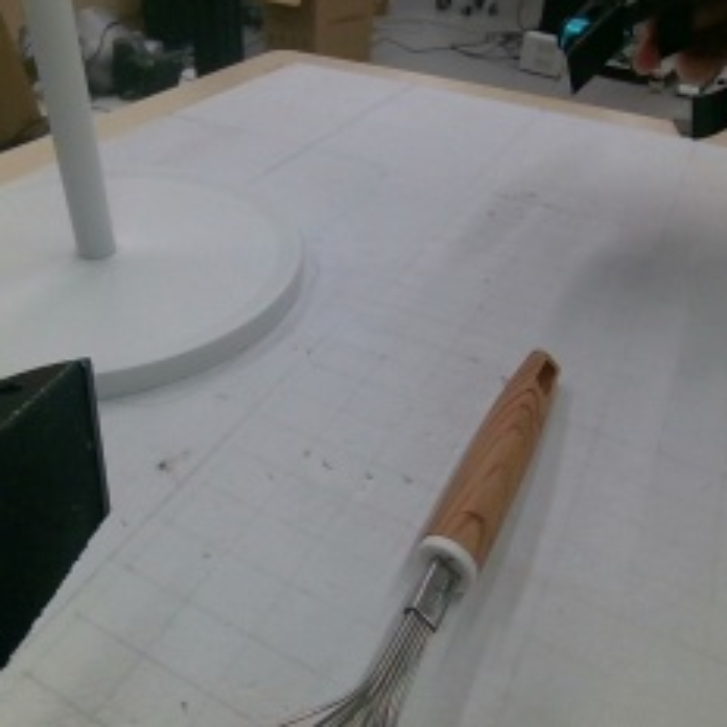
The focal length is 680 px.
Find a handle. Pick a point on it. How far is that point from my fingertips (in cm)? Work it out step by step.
Where the fingertips would meet: pixel (418, 396), depth ≈ 11.4 cm
Handle: pixel (459, 537), depth ≈ 20.0 cm
Forward = object depth - fingertip depth = 20.0 - 11.4 = 8.6 cm
Right of the fingertips ≈ 1.9 cm
Down from the fingertips ≈ 4.7 cm
Total distance = √(forward² + right² + down²) = √(8.6² + 1.9² + 4.7²) = 10.0 cm
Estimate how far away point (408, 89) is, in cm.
63.1
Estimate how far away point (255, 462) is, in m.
0.250
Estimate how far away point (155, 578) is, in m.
0.209
